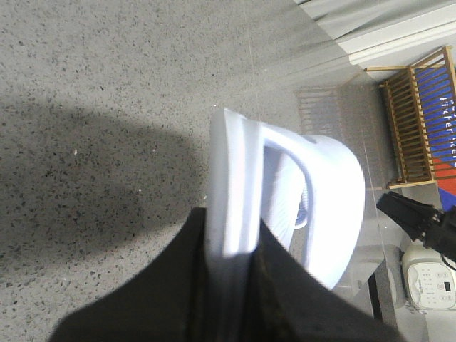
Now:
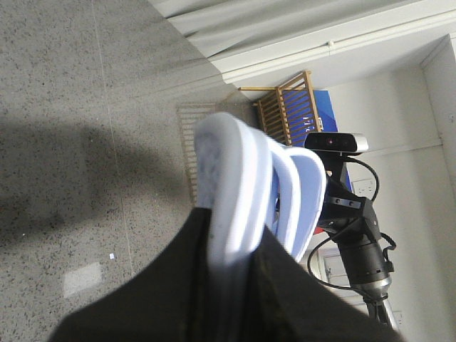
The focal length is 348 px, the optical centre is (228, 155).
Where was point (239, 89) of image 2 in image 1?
[365, 70]
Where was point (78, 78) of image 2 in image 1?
[235, 68]
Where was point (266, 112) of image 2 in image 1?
[394, 94]
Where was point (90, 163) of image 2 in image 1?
hidden
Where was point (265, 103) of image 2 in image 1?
[393, 84]
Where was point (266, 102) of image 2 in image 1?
[394, 82]
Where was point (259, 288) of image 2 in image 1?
on the gripper
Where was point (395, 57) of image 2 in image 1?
out of view
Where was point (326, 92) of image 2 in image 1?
out of view
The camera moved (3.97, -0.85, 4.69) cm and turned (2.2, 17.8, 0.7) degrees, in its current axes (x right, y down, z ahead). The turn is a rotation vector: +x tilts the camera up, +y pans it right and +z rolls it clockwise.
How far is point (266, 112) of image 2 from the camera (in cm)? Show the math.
Match in image 1: (394, 94)
Lens distortion: small
Corrected for the turn = (394, 94) rotated by (-2.2, -17.8, -0.7) degrees = (274, 111)
Shift in x = 274 − 266 = 8 px, too small to triangulate
Estimated depth ≈ 170.2 cm
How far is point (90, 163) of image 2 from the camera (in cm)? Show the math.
Match in image 1: hidden, so can't triangulate
Estimated depth ≈ 41.2 cm
